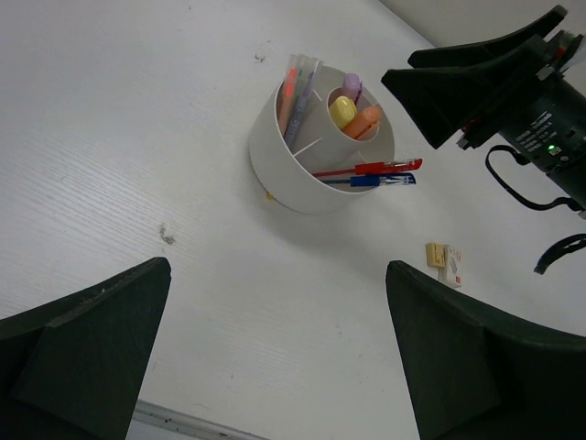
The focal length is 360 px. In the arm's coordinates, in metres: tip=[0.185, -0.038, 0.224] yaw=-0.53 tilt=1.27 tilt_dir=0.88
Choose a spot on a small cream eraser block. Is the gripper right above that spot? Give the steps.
Small cream eraser block: at (434, 251)
Where the gripper would land: (177, 314)
Error right in the image: about 0.334 m
Error up in the image: about 0.101 m
Image right, in the arm's axes = (cos(yaw), sin(yaw)) = (cos(-0.53), sin(-0.53)) = (0.863, -0.506)
Image up, in the arm's axes = (-sin(yaw), cos(yaw)) = (0.506, 0.863)
Move = error right * image right + error up * image up = 0.334 * (0.863, -0.506) + 0.101 * (0.506, 0.863) = (0.339, -0.082) m
Target = tip + move = (0.185, -0.038) + (0.339, -0.082) = (0.524, -0.120) m
Length of the move = sqrt(0.339^2 + (-0.082)^2) = 0.349 m
Lined up (within 0.02 m)? 0.349 >= 0.02, so no
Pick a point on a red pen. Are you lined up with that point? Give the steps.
Red pen: at (375, 169)
Where the gripper would land: (177, 314)
Error right in the image: about 0.149 m
Error up in the image: about 0.132 m
Image right, in the arm's axes = (cos(yaw), sin(yaw)) = (cos(-0.53), sin(-0.53)) = (0.863, -0.506)
Image up, in the arm's axes = (-sin(yaw), cos(yaw)) = (0.506, 0.863)
Move = error right * image right + error up * image up = 0.149 * (0.863, -0.506) + 0.132 * (0.506, 0.863) = (0.195, 0.039) m
Target = tip + move = (0.185, -0.038) + (0.195, 0.039) = (0.380, 0.001) m
Length of the move = sqrt(0.195^2 + 0.039^2) = 0.199 m
Lined up (within 0.02 m)? 0.199 >= 0.02, so no
